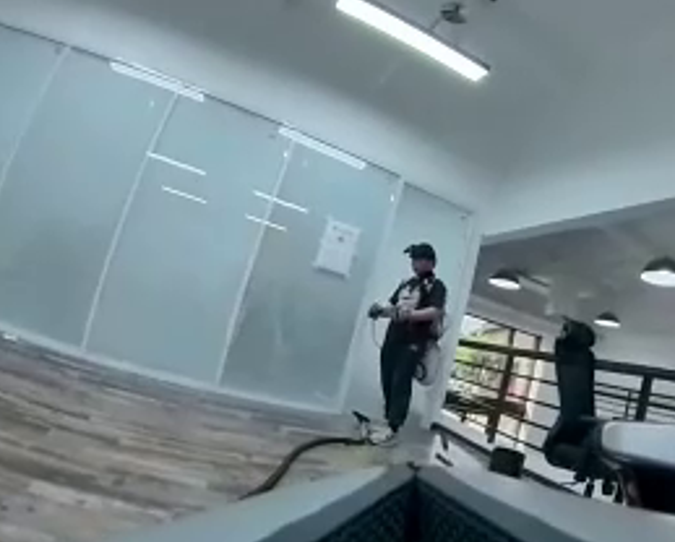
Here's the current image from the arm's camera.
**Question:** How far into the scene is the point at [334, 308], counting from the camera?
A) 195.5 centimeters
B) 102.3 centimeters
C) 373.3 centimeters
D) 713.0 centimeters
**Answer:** C

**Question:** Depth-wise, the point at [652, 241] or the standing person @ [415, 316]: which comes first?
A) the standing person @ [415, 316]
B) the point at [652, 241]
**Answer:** A

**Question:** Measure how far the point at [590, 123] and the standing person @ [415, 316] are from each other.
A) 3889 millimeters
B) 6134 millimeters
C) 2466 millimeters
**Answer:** C

